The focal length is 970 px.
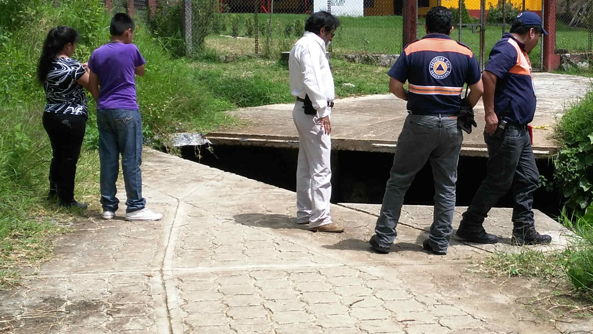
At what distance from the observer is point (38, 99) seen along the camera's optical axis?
10744mm

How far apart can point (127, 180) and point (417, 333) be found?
3463mm

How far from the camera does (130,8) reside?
20.8 metres

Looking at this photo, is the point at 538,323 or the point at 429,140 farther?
the point at 429,140

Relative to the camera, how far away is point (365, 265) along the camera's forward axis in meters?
6.50

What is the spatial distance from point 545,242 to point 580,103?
4219 millimetres

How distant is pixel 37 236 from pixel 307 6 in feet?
88.3

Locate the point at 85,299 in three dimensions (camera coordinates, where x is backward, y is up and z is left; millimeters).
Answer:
(-5771, -760, 1198)

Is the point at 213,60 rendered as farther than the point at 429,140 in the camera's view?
Yes

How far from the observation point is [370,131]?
39.8 feet

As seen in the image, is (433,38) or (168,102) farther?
(168,102)

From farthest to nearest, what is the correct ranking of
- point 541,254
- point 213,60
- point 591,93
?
point 213,60 → point 591,93 → point 541,254

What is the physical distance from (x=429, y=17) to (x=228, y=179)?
12.0 ft

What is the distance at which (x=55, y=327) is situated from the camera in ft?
17.4

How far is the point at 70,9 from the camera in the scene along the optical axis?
1331 cm

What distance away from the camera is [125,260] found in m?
6.64

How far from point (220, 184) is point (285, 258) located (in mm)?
2942

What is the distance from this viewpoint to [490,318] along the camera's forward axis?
534 cm

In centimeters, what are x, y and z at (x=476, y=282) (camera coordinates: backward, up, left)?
(-609, -73, -114)

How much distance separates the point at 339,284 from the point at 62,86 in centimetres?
317

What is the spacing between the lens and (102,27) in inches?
528

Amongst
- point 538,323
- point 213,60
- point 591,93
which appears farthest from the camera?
point 213,60

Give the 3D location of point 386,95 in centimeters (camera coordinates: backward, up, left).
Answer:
(-1616, 119, -150)
